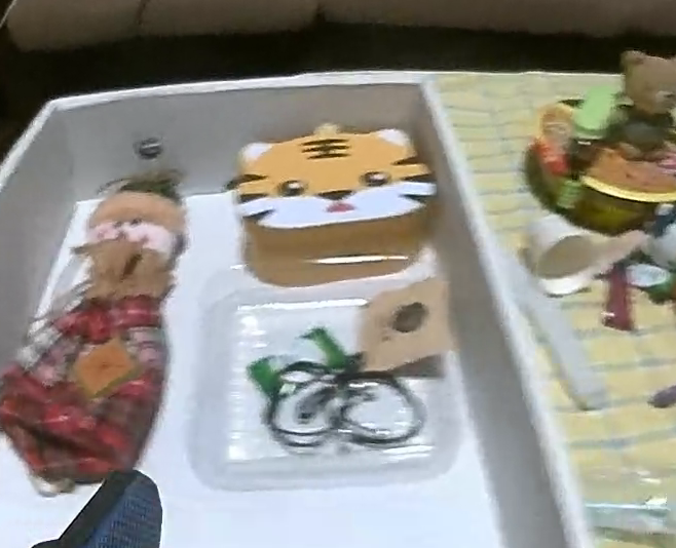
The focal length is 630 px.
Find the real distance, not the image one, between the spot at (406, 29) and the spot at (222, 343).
93.1 cm.
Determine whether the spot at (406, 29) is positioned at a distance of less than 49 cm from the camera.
No.
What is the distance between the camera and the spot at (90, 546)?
8.8 cm.
